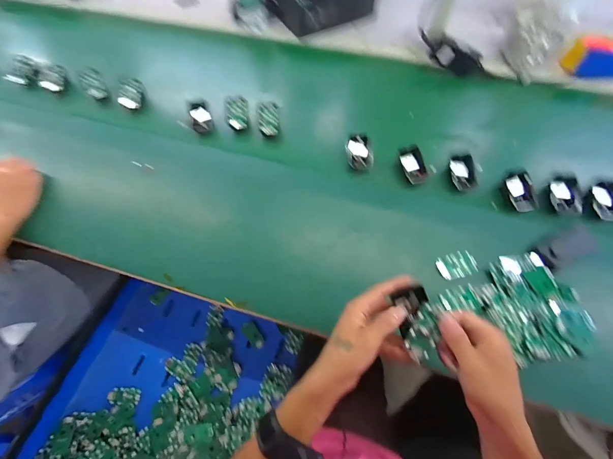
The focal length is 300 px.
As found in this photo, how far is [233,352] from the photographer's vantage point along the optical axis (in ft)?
2.201

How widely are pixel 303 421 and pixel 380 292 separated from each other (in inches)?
6.80

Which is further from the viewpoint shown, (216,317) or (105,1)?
(105,1)

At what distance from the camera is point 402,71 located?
2.633 feet

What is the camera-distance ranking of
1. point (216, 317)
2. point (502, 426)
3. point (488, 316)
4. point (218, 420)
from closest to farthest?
point (502, 426) → point (488, 316) → point (218, 420) → point (216, 317)

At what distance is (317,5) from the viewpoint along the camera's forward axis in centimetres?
72.2

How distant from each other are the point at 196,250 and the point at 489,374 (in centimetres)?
56.8

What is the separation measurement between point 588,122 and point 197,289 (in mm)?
1062

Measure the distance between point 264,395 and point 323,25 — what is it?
899 mm

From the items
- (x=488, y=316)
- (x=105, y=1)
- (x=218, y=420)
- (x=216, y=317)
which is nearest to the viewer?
(x=488, y=316)

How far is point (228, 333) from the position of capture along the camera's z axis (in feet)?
2.253

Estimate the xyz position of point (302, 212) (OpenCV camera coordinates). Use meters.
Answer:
(-0.011, -0.041, 0.725)

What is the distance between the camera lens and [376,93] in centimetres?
85.6

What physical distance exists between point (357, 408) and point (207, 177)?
2.003ft

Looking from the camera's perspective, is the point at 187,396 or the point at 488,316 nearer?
the point at 488,316

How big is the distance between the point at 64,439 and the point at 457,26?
145.1 centimetres

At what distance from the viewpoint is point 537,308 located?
0.457 m

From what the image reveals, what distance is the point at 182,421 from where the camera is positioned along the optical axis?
0.603m

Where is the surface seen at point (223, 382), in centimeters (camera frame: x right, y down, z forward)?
(-18.2, 33.5, 64.5)

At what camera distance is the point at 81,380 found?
2.084ft

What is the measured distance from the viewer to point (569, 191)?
547 millimetres

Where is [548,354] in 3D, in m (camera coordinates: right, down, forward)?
(0.349, 0.180, 0.426)
